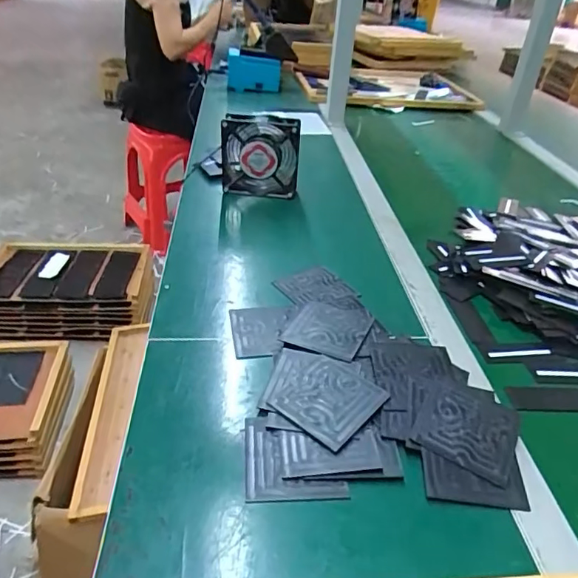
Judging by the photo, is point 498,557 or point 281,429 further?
point 281,429

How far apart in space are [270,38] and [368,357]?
1.165m

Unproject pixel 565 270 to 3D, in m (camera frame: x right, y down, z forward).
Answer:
(0.372, -0.025, 0.670)

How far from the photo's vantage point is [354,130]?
136.8 cm

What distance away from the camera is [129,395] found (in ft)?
3.496

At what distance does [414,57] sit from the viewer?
177.3 centimetres

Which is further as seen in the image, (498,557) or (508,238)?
(508,238)

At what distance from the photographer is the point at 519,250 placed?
71.3cm

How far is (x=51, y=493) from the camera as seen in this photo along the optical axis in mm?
881

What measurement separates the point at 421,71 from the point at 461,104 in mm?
538

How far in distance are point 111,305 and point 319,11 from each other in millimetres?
1531

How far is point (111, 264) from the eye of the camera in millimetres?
1596

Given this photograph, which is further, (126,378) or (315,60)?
(315,60)

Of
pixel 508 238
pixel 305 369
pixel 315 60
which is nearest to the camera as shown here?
pixel 305 369

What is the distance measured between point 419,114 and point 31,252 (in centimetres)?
129.2

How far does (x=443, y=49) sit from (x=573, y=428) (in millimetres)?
1648

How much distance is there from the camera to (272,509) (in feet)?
1.212

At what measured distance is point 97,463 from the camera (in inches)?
36.45

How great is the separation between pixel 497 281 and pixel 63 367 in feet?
3.612

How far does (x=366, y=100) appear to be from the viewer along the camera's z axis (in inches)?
52.80

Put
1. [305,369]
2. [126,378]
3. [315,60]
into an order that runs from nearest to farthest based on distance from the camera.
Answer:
[305,369] < [126,378] < [315,60]

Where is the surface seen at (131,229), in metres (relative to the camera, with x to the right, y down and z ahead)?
(-0.660, -0.249, 2.077)

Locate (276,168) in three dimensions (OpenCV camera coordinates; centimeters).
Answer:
(-2.1, -19.1, 79.1)
